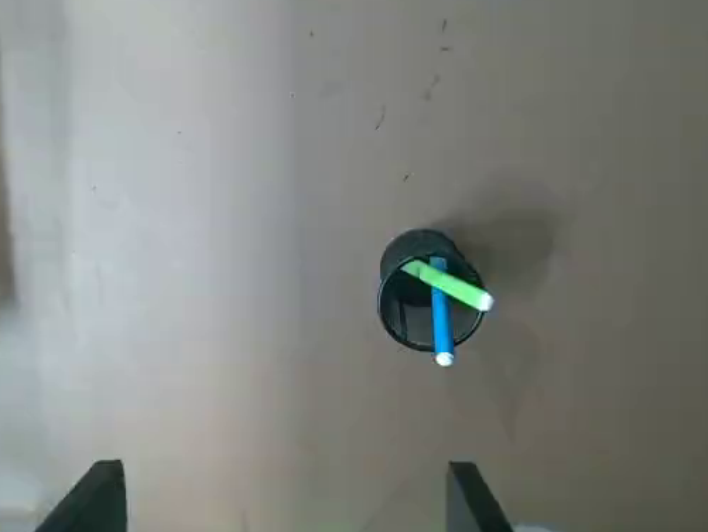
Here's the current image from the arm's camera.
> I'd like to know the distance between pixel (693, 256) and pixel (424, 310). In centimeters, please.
26.0 cm
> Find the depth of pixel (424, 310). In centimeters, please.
55.5 cm
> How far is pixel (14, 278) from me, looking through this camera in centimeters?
57.8 cm
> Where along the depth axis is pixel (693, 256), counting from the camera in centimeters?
54.2 cm
